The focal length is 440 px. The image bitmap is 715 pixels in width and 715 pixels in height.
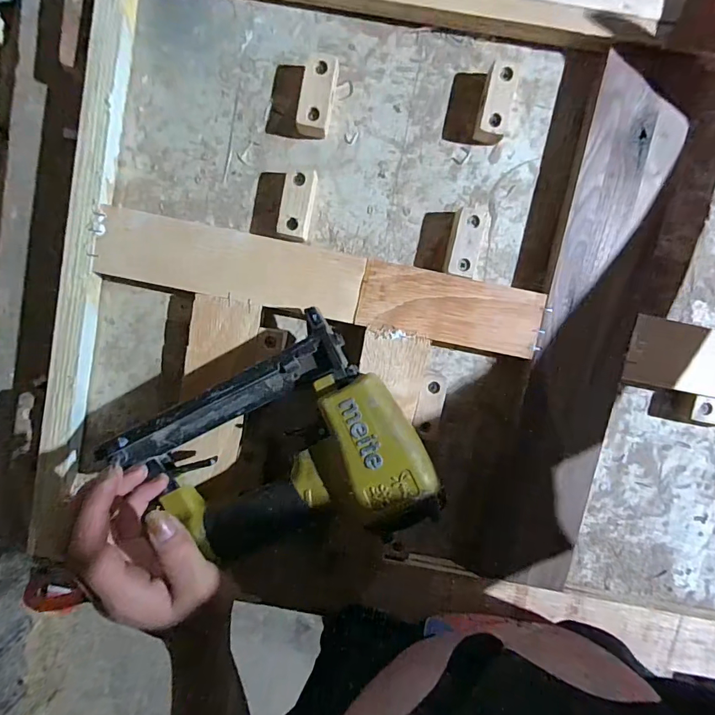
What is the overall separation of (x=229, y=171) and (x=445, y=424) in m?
0.268

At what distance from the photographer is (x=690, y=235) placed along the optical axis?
348mm

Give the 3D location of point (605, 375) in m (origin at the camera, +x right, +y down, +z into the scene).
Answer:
(0.192, 0.014, 0.341)

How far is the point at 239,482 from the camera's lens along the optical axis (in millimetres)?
353

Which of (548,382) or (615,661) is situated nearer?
(615,661)

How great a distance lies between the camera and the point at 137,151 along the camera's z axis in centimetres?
34.3

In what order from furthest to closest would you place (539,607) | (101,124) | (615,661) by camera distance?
(539,607) → (101,124) → (615,661)

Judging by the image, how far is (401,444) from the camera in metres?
0.287

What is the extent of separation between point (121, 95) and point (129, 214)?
8.8 centimetres

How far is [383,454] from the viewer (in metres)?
0.285

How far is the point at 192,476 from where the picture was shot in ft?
1.120

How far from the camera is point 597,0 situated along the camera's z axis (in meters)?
0.309

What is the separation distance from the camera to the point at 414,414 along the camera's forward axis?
1.134 feet

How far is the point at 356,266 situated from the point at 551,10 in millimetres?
226

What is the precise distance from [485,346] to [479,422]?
6.7 centimetres

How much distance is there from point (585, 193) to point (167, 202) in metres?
0.319

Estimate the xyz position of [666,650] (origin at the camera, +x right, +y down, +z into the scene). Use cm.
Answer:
(25.6, 24.3, 36.5)

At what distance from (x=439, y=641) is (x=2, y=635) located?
1.496 meters

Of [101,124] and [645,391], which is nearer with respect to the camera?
[101,124]

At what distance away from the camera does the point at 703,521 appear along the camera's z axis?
1.223 feet

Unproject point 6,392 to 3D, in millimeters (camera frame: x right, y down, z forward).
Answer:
(-310, 31, 389)

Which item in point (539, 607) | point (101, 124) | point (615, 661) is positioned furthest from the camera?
point (539, 607)

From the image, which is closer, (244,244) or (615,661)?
(615,661)
